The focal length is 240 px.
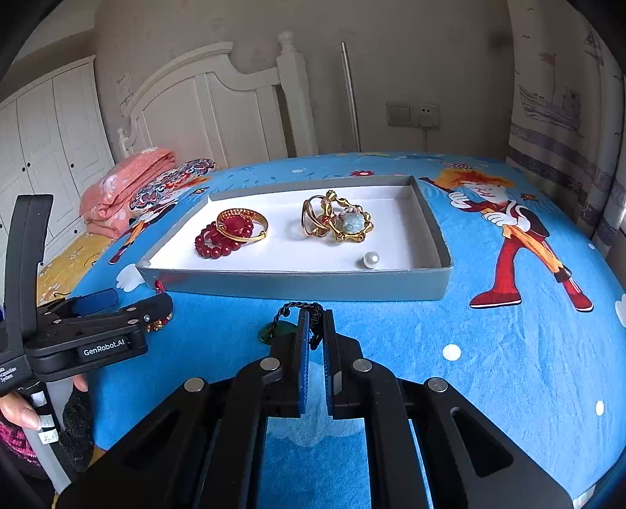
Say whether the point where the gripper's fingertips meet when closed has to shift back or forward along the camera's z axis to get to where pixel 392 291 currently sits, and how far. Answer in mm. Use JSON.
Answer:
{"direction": "forward", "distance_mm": 32}

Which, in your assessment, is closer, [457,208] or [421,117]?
[457,208]

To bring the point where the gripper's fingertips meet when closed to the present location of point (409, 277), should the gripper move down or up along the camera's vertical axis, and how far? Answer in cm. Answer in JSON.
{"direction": "up", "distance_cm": 2.4}

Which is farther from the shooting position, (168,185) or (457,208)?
(168,185)

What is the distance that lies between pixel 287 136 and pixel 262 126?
11.5cm

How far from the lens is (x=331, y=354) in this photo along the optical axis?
8.2 centimetres

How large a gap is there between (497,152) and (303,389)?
0.883 meters

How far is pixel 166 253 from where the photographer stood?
0.818ft

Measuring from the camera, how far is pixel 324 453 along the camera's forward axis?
96mm

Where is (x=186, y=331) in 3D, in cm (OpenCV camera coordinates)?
(-10.7, 6.0, 17.5)

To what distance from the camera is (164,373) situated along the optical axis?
143 millimetres

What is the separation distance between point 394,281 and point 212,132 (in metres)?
1.095

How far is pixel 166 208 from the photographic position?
42.4 centimetres

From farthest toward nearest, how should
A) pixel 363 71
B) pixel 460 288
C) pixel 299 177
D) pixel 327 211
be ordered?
pixel 363 71, pixel 299 177, pixel 327 211, pixel 460 288

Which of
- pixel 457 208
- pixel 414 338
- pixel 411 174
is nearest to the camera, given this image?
pixel 414 338

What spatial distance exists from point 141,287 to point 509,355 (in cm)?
35.8

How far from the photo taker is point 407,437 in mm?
44

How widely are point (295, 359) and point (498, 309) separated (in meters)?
0.158

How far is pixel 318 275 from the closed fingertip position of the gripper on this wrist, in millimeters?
41

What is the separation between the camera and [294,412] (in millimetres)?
62

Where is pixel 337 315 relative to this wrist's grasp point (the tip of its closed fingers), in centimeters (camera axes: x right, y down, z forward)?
(1.5, 0.4, 4.0)

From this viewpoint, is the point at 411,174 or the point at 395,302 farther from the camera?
the point at 411,174

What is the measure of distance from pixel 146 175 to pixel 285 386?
51.04 inches

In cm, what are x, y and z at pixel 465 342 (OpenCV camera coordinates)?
(10.0, 5.5, 13.0)

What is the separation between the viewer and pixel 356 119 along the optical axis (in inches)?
25.88

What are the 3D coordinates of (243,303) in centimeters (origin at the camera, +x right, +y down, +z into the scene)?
(-5.9, 3.7, 19.2)

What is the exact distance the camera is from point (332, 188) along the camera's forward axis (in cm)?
29.6
